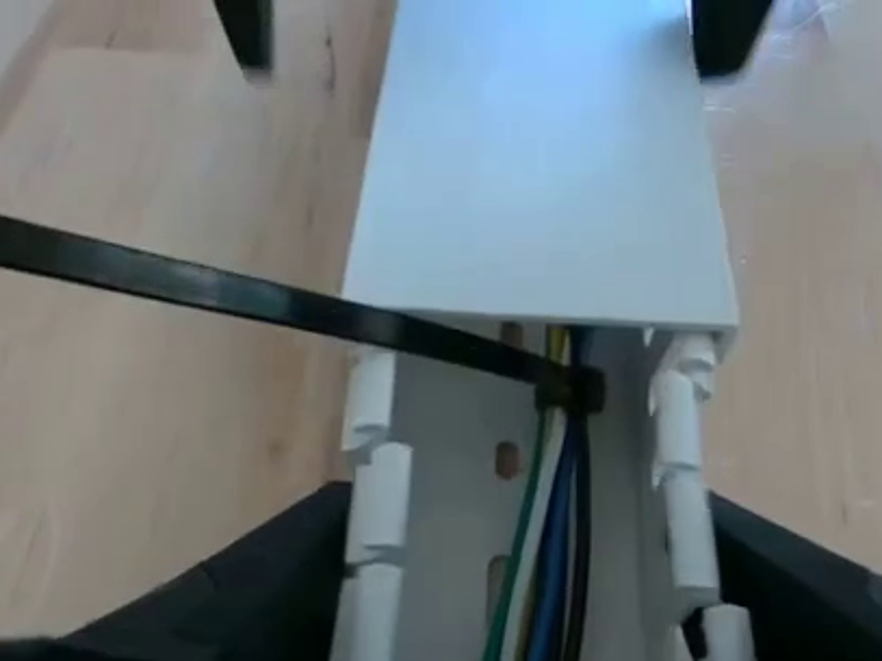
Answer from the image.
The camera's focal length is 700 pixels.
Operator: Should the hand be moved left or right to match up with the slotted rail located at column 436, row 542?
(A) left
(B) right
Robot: (A) left
